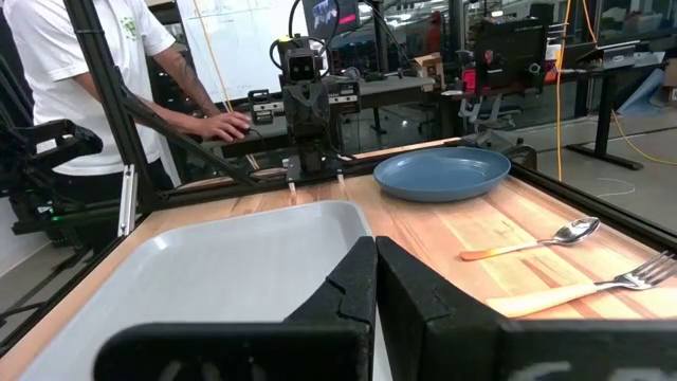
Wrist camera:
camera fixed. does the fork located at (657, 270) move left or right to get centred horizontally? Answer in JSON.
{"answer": "left"}
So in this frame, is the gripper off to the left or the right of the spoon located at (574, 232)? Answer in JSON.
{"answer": "left"}
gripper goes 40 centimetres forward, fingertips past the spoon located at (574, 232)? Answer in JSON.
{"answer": true}
